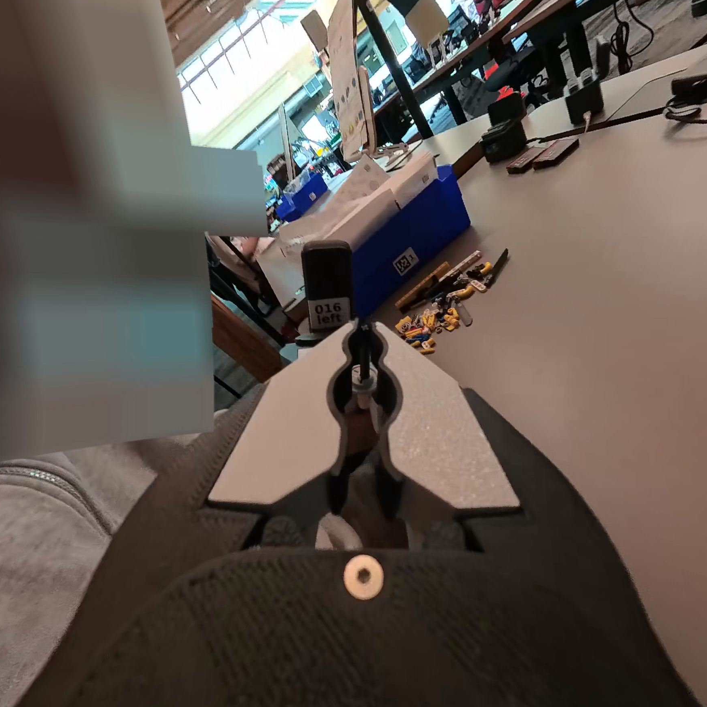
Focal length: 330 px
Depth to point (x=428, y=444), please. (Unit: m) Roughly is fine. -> Somewhere near 0.08 metres.
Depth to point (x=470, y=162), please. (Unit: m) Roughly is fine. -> Somewhere near 0.76 metres.
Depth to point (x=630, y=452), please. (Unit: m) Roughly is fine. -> Somewhere near 0.20 metres.
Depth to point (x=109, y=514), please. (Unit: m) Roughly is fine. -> Somewhere near 0.18 metres.
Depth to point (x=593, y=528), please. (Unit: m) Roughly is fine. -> Somewhere near 0.06 metres.
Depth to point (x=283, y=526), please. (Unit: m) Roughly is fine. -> Somewhere near 0.06 metres.
